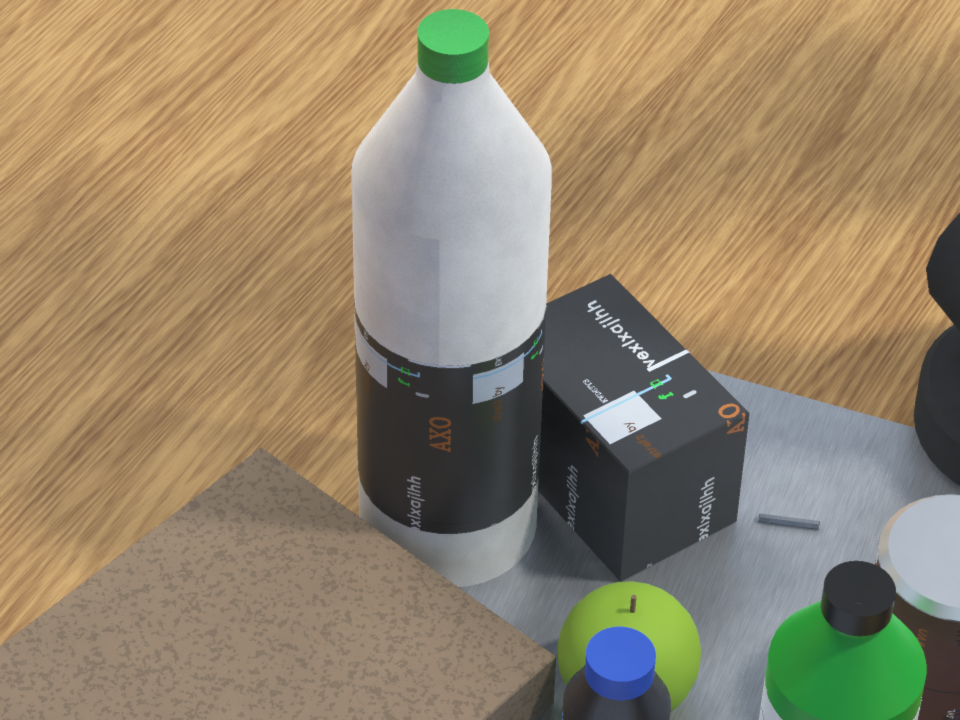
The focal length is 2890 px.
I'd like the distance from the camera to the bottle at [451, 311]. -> It's roughly 1.27 m from the lens.
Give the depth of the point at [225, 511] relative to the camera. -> Estimated at 1.39 m.
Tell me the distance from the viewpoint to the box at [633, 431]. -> Around 1.37 m.
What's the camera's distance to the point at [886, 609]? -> Roughly 1.19 m from the viewpoint.
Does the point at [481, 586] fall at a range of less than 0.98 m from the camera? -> no
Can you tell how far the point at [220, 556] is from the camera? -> The depth is 1.37 m.
